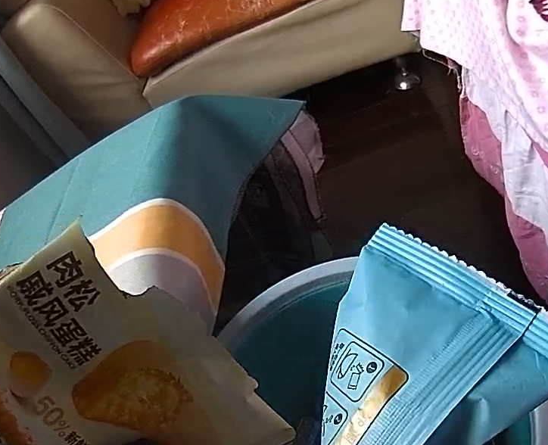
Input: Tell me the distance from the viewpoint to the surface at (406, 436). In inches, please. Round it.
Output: 3
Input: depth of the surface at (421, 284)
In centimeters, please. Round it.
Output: 11
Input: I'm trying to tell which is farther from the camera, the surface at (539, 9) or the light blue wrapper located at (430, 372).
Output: surface at (539, 9)
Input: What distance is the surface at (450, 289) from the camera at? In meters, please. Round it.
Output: 0.11
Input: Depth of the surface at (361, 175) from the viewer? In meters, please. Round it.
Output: 1.09
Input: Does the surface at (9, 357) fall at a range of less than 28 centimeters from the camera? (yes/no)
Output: yes
